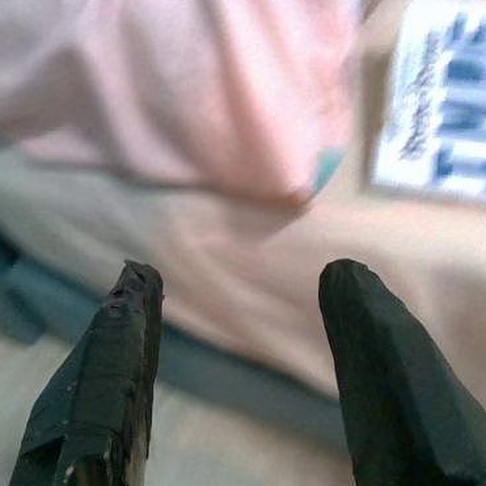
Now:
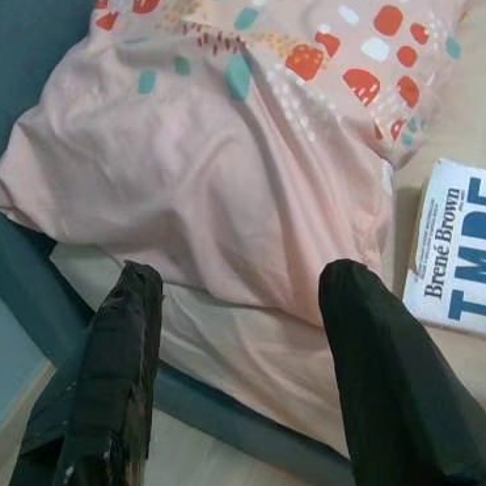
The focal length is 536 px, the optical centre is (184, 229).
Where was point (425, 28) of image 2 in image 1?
out of view
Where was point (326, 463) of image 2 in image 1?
[287, 395]
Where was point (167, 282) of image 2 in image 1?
[80, 168]
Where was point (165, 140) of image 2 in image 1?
out of view
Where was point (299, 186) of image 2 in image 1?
[239, 3]
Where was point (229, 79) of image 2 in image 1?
out of view
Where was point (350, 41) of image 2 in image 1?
out of view
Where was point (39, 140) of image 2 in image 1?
out of view
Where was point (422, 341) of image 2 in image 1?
on the gripper
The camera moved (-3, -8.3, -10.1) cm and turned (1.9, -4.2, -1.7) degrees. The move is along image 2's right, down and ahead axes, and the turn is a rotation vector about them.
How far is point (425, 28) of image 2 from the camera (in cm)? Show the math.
Same point in image 1: out of view, so can't triangulate
Depth ≈ 48.9 cm
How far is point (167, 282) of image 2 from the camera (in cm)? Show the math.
Same point in image 1: (80, 168)
Lens distortion: small
Without the rotation = (80, 168) rotated by (-1.9, 4.2, 1.7) degrees = (122, 184)
Shift in y = 184 − 282 = -98 px
Pixels from centre = 184 − 229 = -45 px
Depth = (focal length × move down − pixels from centre × move ahead) ÷ shift = (536 × (-8.3) − (-45) × (-10.1)) ÷ (-98) = (-4448.8 − 454.5) ÷ (-98) = -4903.3 ÷ (-98) = 50.0 cm
